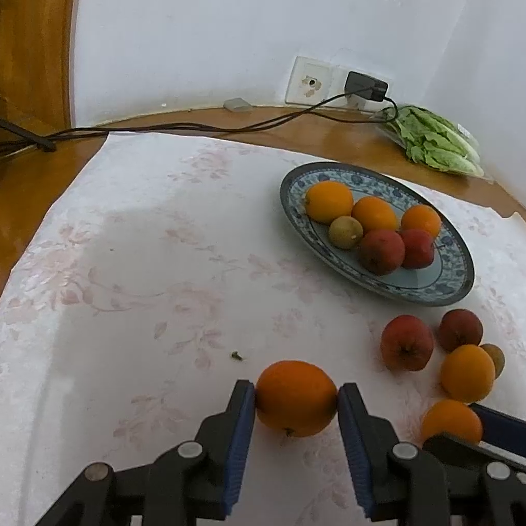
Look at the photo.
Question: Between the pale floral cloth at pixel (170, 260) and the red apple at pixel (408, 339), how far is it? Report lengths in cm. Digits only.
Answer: 14.3

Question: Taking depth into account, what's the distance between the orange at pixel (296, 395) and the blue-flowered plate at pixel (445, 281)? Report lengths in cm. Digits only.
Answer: 17.8

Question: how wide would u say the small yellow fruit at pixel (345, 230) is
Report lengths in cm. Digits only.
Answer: 2.3

